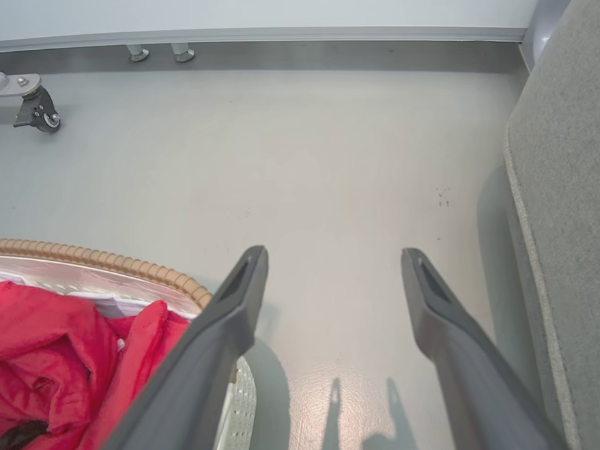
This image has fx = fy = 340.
Distance of the point at (104, 384) relative to the clothing @ (21, 339), in cm?
Answer: 5.3 cm
The point at (403, 160): less than 30 cm from camera?
Answer: Nope
Between the clothing @ (21, 339) and the floor @ (295, 156), which is nearer the lens?
Answer: The clothing
Check whether the distance from the camera to the point at (104, 384) is below 10 cm.
Answer: Nope
Say how far the point at (334, 271) is from the floor @ (295, 156). (Unit: cm)
Answer: 17.9 cm
Find the depth of the point at (334, 271). (Unit: cm)
Answer: 36.4 cm
Out of the point at (105, 181) and the point at (201, 52), which one is the farther away?
Answer: The point at (201, 52)
Now determine: the point at (492, 212) or the point at (588, 255), which is farther from the camera?
Answer: The point at (492, 212)
